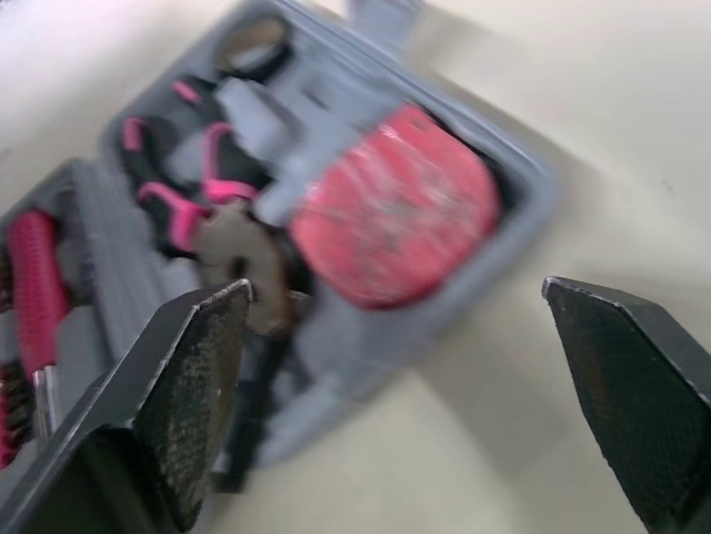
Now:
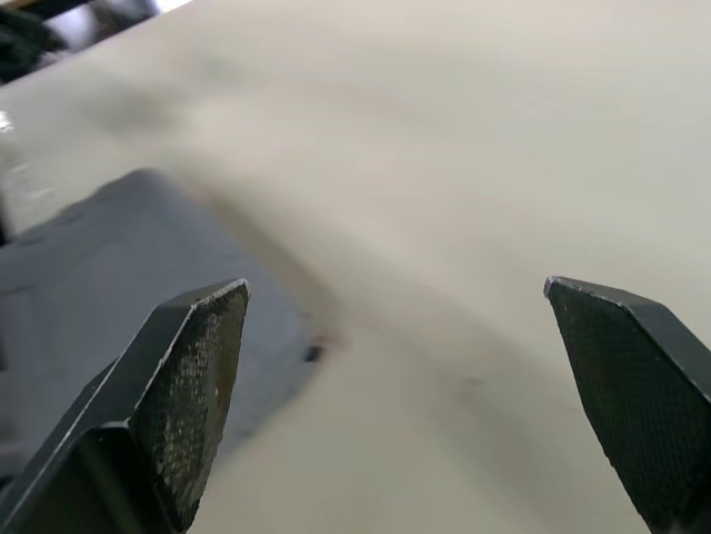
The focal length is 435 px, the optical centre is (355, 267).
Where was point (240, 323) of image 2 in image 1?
on the gripper
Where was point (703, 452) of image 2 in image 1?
on the gripper
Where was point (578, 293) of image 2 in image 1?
on the gripper
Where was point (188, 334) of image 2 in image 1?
on the gripper
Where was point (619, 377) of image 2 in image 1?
on the gripper
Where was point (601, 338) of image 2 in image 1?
on the gripper
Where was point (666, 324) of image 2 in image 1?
on the gripper
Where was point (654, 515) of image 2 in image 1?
on the gripper
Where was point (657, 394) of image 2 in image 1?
on the gripper
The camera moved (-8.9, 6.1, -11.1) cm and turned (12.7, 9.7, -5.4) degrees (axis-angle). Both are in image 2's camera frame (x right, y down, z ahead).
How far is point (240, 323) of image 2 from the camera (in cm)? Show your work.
In image 1: it moves with the camera, so can't triangulate
Estimated depth ≈ 9.5 cm
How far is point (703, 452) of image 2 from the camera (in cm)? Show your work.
In image 1: it moves with the camera, so can't triangulate
Estimated depth ≈ 5.6 cm
